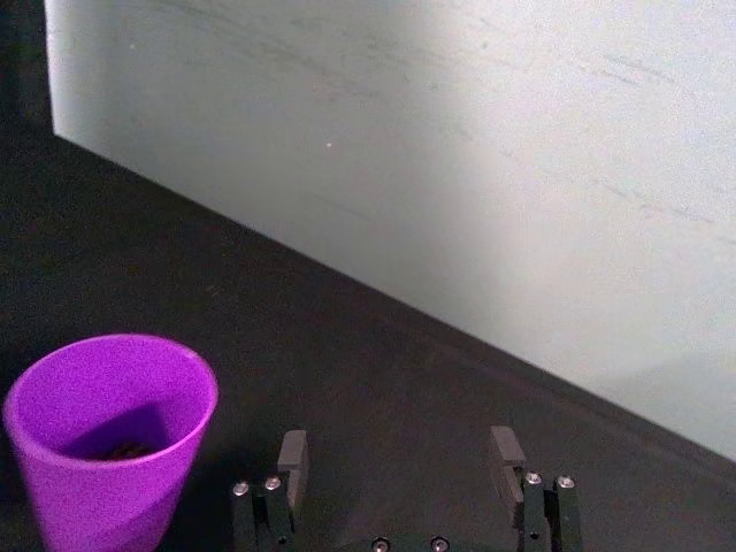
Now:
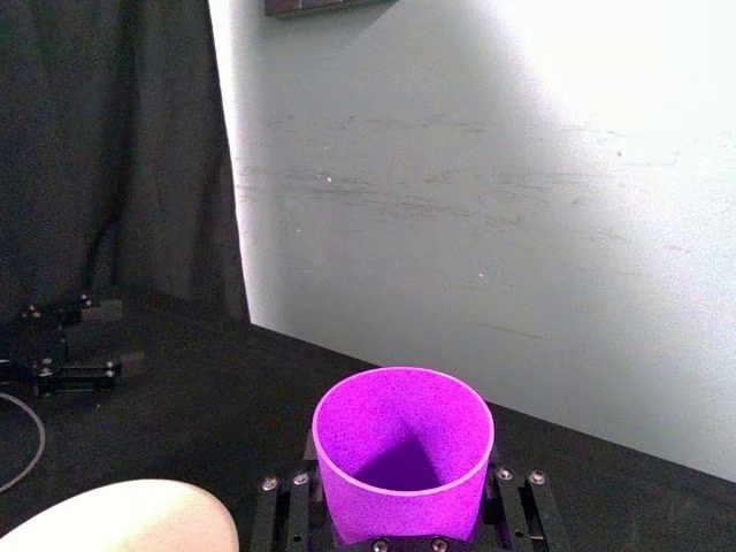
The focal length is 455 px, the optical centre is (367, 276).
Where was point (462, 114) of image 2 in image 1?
out of view
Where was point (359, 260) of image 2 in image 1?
[201, 100]
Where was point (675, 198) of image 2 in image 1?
[519, 105]
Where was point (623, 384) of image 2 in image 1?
[433, 275]
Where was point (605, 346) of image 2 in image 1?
[426, 237]
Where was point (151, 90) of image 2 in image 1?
out of view
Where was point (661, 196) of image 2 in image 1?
[509, 99]
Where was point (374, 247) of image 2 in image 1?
[220, 89]
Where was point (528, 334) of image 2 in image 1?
[361, 214]
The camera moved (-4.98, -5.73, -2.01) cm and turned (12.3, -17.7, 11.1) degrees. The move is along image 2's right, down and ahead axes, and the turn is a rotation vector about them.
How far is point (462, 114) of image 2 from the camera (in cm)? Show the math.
Match in image 1: out of view, so can't triangulate
Depth by eye ≈ 71.2 cm
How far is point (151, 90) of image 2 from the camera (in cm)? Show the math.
Match in image 1: out of view, so can't triangulate
Depth by eye ≈ 84.5 cm
